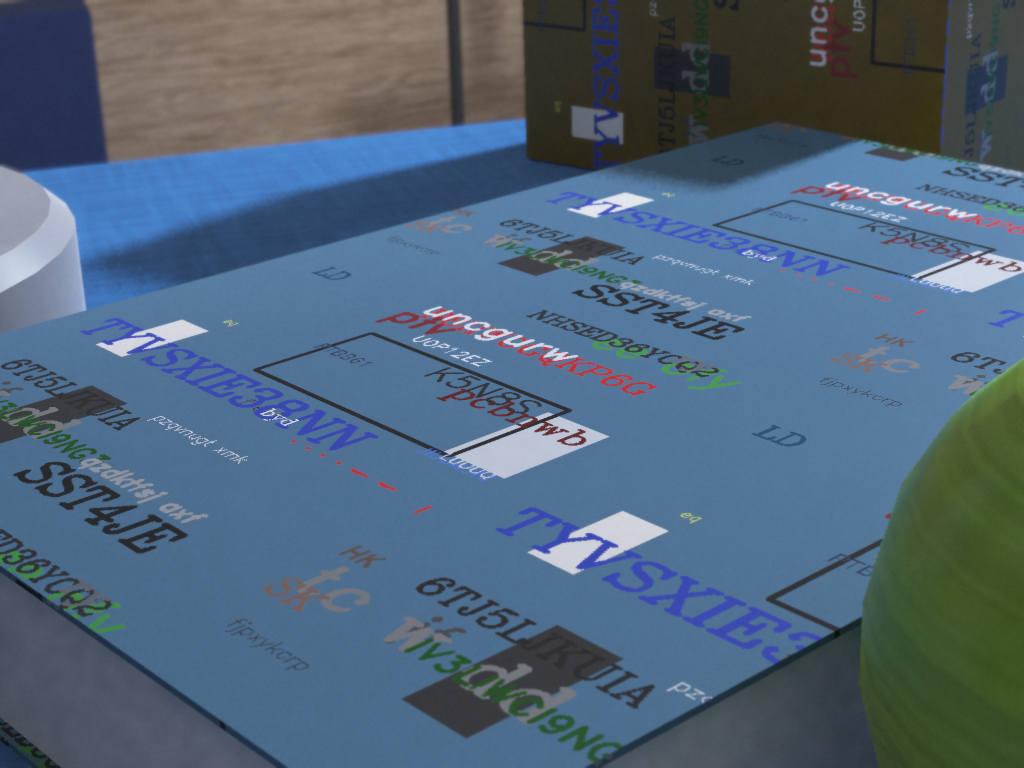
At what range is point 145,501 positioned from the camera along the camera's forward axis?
0.236 m

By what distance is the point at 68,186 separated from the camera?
0.490m

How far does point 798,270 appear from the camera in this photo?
316 mm

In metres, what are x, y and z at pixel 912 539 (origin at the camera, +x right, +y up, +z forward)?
(0.037, -0.015, 0.171)

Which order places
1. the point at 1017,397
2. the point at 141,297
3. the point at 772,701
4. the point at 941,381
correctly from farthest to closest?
the point at 141,297
the point at 941,381
the point at 772,701
the point at 1017,397

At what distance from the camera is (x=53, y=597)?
0.213 m

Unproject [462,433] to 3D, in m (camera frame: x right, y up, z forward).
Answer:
(-0.007, -0.007, 0.254)

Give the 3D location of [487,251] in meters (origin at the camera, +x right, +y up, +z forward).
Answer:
(-0.004, 0.024, 0.331)

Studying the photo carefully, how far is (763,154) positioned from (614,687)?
0.714ft

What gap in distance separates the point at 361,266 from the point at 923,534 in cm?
17.2

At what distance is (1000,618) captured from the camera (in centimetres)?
15.7

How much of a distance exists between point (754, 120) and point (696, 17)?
29 millimetres

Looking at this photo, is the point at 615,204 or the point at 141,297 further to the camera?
the point at 615,204

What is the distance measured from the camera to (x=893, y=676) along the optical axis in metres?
0.169

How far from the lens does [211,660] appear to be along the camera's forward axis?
198 mm

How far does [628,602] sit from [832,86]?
0.835 feet

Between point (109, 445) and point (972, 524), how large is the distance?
0.133 metres

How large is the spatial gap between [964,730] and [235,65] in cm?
304.2

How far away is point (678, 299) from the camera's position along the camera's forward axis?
0.303 metres

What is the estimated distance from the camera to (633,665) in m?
0.194

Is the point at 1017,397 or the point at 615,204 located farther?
the point at 615,204

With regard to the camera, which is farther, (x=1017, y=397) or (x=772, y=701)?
(x=772, y=701)

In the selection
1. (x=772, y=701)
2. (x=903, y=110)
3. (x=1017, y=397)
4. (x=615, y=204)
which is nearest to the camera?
(x=1017, y=397)
